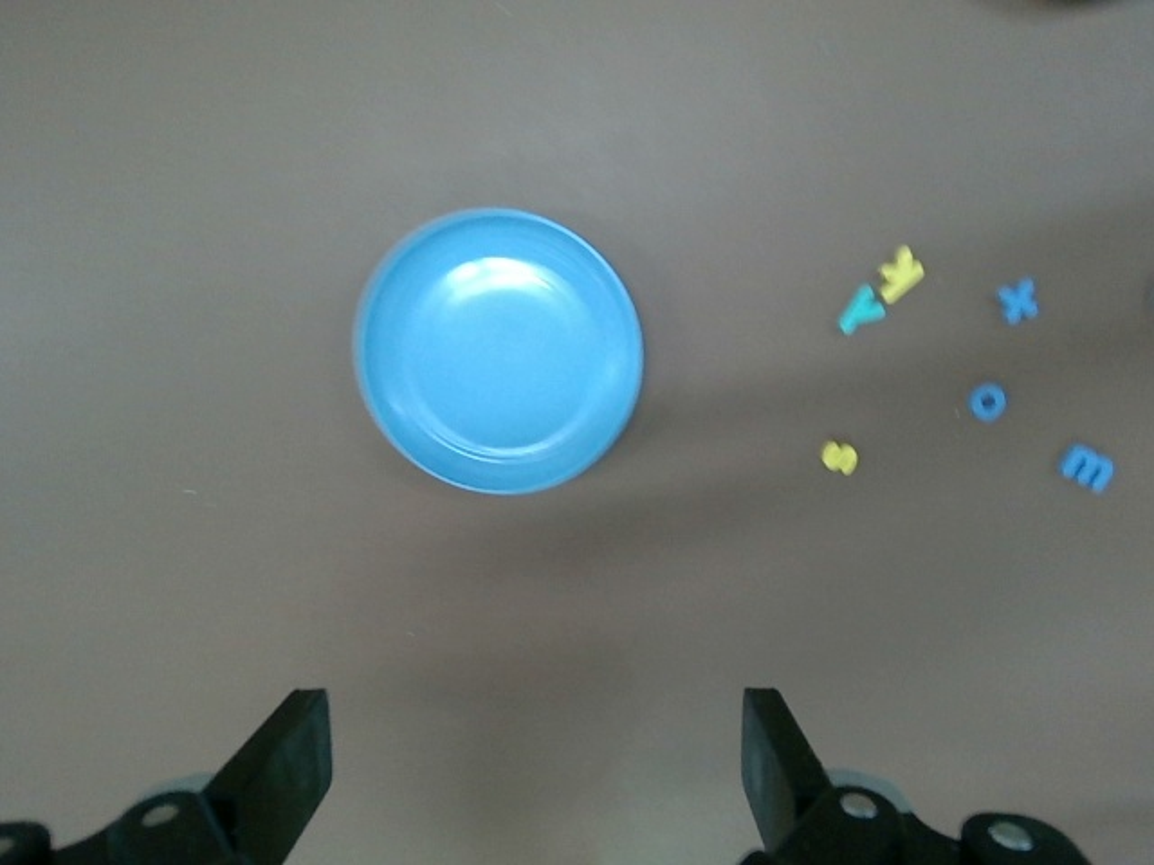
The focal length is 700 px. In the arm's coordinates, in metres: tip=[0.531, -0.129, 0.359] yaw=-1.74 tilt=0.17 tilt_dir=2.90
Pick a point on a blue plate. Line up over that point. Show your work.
Blue plate: at (498, 332)
Where the gripper would land: (573, 399)
Error right in the image ≈ -0.053 m
Error up in the image ≈ 0.049 m
Image right, in the arm's axes = (cos(yaw), sin(yaw)) = (cos(-1.74), sin(-1.74)) = (-0.168, -0.986)
Image up, in the arm's axes = (-sin(yaw), cos(yaw)) = (0.986, -0.168)
Move = error right × image right + error up × image up = -0.053 × (-0.168, -0.986) + 0.049 × (0.986, -0.168) = (0.057, 0.044) m
Goal = tip + move = (0.531, -0.129) + (0.057, 0.044) = (0.588, -0.085) m
Length of the move = √(0.057² + 0.044²) = 0.072 m
Lined up before moving (within 0.02 m)? 0.072 ≥ 0.02, so no
